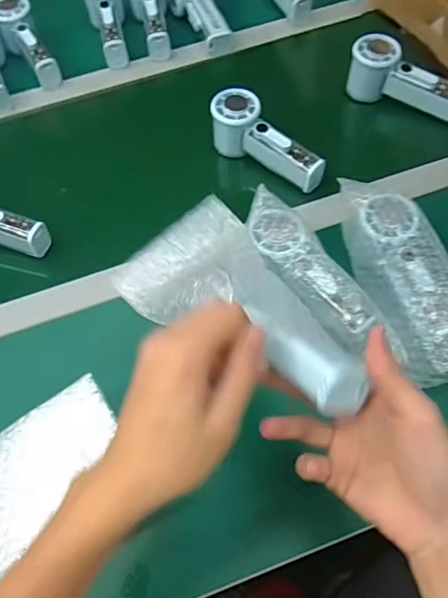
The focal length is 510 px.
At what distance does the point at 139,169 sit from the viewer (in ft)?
2.572

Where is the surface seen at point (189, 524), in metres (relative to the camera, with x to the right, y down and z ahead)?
(-0.030, 0.195, 0.426)

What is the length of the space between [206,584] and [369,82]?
0.602 metres

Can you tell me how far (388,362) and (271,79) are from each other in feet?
2.799

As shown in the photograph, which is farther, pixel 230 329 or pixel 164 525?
pixel 164 525

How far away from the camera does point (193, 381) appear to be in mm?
275

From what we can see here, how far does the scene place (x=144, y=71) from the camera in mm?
740

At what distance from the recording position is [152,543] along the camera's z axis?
0.410m

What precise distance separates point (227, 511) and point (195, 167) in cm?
55.2

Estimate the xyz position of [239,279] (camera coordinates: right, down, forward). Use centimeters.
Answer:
(1.2, -1.4, 37.3)

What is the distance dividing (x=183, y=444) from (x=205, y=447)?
13mm

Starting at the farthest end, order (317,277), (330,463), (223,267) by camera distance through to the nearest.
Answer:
(317,277)
(223,267)
(330,463)

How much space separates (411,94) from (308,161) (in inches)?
6.74

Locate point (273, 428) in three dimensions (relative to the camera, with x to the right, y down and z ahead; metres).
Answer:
(0.031, 0.081, 0.311)

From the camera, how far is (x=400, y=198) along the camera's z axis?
0.505 metres

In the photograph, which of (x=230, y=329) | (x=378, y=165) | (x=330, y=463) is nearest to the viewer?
(x=230, y=329)

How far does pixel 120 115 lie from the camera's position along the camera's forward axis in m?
0.744

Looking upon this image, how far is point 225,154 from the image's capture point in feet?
2.131

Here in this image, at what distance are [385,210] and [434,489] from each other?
11.47 inches

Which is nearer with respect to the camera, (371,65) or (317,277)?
(317,277)

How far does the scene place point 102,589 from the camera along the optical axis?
15.05 inches

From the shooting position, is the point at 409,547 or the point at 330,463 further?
the point at 330,463

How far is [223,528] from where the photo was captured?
43.1 cm
